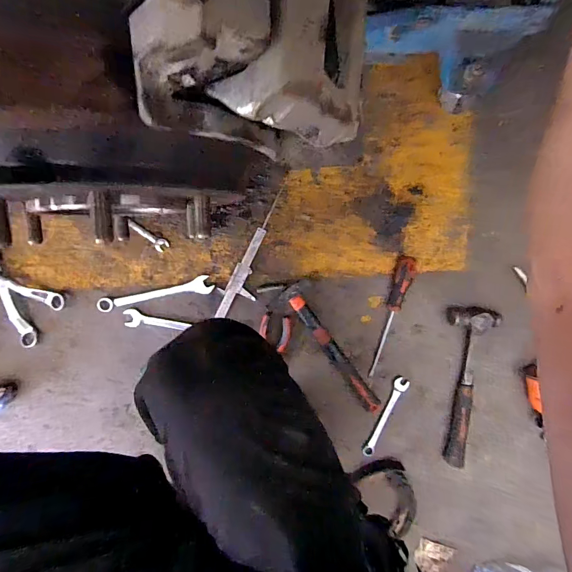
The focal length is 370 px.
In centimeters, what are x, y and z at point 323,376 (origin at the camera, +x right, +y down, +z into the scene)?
(7.1, 16.9, 69.3)

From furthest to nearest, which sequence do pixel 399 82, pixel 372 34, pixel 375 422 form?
pixel 375 422 → pixel 399 82 → pixel 372 34

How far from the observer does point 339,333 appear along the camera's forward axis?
2.285 ft

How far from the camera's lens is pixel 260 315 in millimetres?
674

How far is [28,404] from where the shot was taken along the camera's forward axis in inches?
26.86

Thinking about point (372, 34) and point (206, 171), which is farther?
point (206, 171)

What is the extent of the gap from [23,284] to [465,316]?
0.793 meters

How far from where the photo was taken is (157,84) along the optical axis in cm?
15.2

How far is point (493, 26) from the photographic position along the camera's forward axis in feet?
1.644

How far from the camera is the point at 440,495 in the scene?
706 mm

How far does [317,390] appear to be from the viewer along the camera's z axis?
0.693 metres

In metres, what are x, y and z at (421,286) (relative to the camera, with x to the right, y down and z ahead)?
(0.259, 0.000, 0.705)

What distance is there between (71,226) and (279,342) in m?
0.424

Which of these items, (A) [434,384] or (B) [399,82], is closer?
(B) [399,82]

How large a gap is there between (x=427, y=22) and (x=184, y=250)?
0.515 meters

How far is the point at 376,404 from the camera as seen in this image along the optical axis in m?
0.703

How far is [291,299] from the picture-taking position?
0.677 meters

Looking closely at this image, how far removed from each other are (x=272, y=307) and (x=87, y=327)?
1.099 feet

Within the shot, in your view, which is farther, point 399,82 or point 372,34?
point 399,82

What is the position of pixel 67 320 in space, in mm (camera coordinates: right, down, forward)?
(-393, 62, 666)

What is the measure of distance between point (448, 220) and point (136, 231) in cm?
56.5

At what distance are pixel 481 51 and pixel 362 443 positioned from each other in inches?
26.43

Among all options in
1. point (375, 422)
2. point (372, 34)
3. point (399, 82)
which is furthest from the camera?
point (375, 422)
